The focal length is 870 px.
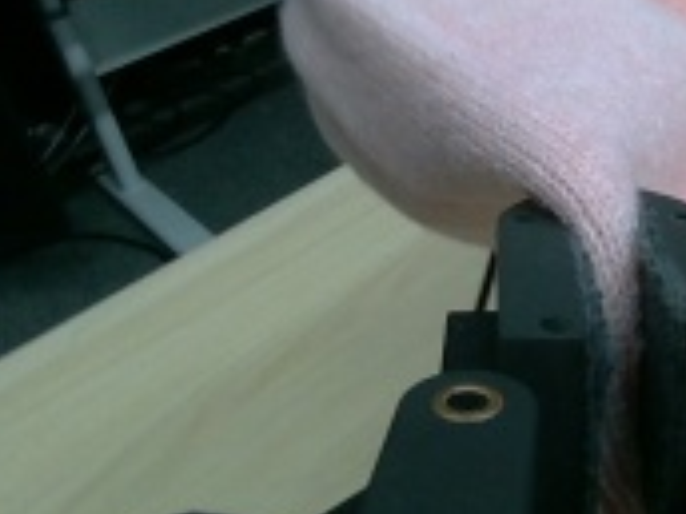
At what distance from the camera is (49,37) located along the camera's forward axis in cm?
160.4

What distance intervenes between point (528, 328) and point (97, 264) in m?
1.686

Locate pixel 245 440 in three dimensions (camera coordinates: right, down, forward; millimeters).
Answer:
(-39, 78, 389)

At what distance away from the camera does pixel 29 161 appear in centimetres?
141.2

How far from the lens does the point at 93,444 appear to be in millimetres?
408

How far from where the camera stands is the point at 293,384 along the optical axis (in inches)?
16.06

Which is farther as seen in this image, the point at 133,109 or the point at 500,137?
the point at 133,109

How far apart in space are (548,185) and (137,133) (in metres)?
1.963

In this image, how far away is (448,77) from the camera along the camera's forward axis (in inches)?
4.68

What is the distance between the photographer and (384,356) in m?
0.407

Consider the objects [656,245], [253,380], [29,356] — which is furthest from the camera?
[29,356]

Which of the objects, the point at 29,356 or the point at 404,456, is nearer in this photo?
the point at 404,456

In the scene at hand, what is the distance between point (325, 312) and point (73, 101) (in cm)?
145.6

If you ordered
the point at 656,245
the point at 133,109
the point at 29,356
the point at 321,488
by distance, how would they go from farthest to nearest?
1. the point at 133,109
2. the point at 29,356
3. the point at 321,488
4. the point at 656,245

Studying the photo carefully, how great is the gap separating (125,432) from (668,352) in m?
0.358

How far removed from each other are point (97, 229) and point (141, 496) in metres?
1.436

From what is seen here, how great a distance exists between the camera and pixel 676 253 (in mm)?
87

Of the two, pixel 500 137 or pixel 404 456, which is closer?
pixel 404 456

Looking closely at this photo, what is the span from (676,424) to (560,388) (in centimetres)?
1.2

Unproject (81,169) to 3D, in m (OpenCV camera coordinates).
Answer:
(-0.501, -0.177, 1.832)

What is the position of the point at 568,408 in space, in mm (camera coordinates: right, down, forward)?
(21, 14, 78)

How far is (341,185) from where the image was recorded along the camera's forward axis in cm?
51.9

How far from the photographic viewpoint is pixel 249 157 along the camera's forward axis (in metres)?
1.853
